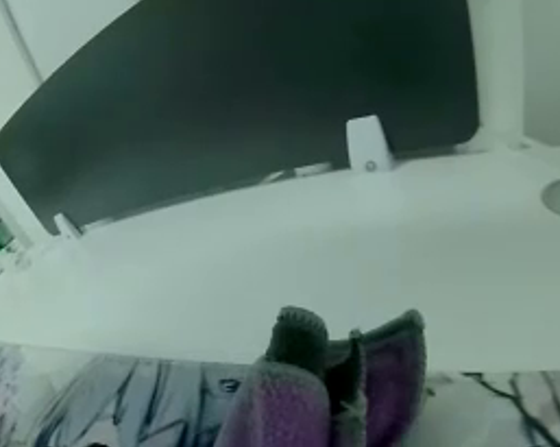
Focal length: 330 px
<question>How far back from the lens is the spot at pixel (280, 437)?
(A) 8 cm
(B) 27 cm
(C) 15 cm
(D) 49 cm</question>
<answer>(A) 8 cm</answer>
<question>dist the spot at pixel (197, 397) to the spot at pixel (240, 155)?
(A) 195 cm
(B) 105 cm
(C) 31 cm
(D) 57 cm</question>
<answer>(C) 31 cm</answer>
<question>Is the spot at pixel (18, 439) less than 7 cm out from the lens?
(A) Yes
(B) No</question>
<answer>(B) No</answer>
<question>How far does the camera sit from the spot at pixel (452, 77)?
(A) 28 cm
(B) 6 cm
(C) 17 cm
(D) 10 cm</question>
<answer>(A) 28 cm</answer>
